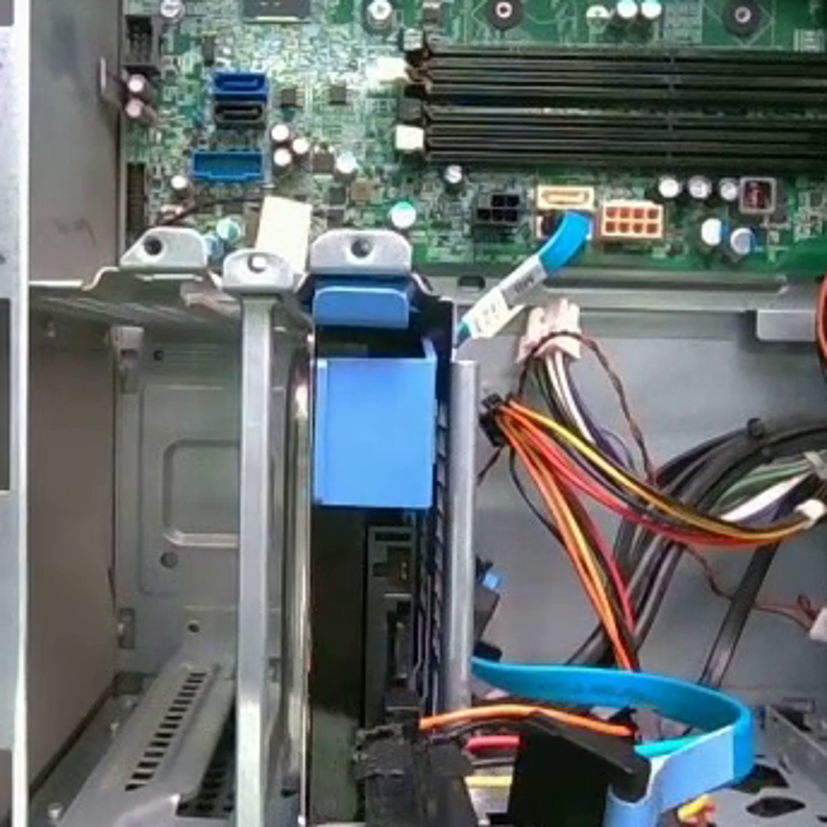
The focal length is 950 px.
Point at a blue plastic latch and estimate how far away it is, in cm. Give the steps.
Position in the image: (376, 402)
Endpoints: (375, 359), (375, 506)
Span in the image = 506 - 359 = 147 px
Real span ~ 2.6 cm
Depth = focal length * real span / span in the image = 950 * 2.6 / 147 = 16.8 cm
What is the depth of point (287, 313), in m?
0.175
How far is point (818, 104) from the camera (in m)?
0.295
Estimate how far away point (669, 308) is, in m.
0.313
